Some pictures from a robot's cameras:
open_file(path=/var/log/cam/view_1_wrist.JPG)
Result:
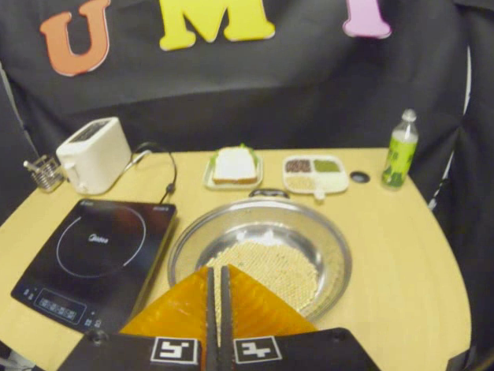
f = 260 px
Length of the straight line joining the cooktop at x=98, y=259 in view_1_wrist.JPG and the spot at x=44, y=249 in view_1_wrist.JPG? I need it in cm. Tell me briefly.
The distance is about 14.8 centimetres.
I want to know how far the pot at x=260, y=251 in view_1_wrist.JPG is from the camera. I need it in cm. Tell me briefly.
Looks like 45.3 centimetres.
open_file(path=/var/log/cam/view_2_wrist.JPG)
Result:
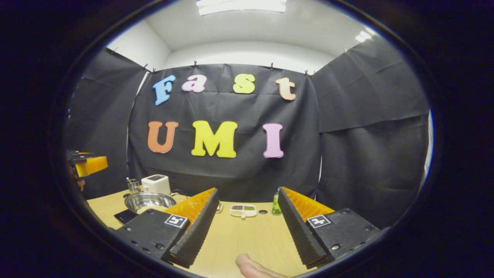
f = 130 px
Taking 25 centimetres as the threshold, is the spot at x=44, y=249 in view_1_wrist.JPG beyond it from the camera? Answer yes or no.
Yes
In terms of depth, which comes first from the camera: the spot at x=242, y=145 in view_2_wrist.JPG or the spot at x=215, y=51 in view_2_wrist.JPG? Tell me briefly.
Looks like the spot at x=242, y=145 in view_2_wrist.JPG.
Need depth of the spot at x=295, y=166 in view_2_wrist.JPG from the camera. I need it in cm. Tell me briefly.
Its depth is about 97.4 centimetres.
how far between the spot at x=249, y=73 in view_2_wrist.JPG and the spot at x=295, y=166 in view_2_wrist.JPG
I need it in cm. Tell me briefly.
The distance is about 108.5 centimetres.
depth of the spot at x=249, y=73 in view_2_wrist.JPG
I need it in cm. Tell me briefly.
Around 107.2 centimetres.
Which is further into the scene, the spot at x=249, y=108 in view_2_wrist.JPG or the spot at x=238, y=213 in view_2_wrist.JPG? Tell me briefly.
Looks like the spot at x=249, y=108 in view_2_wrist.JPG.
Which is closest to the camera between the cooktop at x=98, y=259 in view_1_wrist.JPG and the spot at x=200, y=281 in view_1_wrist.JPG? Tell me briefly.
The spot at x=200, y=281 in view_1_wrist.JPG, I think.
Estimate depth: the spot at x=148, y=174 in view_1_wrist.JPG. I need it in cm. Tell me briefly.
Maybe 70.9 centimetres.
